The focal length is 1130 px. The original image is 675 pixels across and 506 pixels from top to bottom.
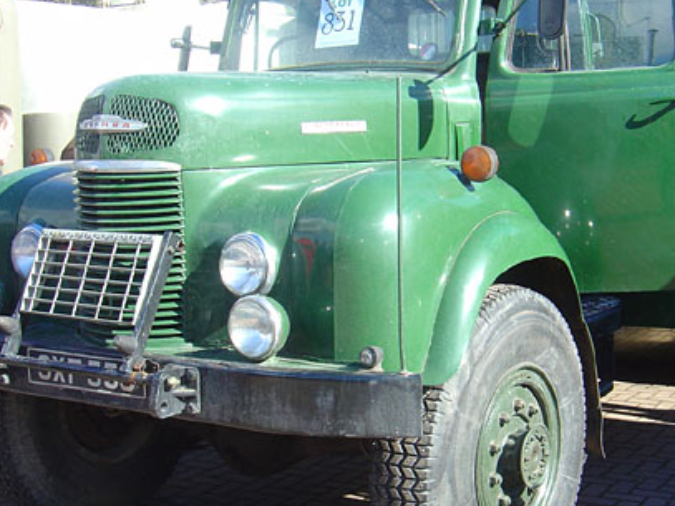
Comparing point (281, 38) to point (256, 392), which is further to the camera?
point (281, 38)

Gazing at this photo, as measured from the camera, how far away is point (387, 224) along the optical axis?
358 centimetres

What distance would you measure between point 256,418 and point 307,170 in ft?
3.47

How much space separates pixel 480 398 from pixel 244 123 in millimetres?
1283

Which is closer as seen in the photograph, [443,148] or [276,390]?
[276,390]

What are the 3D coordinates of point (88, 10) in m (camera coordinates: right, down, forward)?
(-1.99, -1.94, 9.17)

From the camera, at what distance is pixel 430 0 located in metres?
4.91

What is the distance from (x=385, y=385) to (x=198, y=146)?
1.15m

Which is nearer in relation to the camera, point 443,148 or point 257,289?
point 257,289

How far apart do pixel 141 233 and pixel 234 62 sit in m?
1.77

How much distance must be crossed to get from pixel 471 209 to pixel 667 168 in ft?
4.36

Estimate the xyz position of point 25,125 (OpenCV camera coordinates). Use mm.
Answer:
(-2114, -867, 7799)

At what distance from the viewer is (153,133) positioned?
398 cm

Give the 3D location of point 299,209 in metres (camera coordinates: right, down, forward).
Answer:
(-0.13, -0.14, 3.77)

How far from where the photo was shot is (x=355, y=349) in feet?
11.7

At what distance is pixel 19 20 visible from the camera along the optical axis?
7.58 m

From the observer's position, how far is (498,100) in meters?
5.00

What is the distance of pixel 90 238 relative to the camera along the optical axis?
397cm

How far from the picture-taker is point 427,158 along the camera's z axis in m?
4.57

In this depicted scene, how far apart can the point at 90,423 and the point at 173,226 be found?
56.3 inches

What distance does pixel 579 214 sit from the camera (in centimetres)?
503
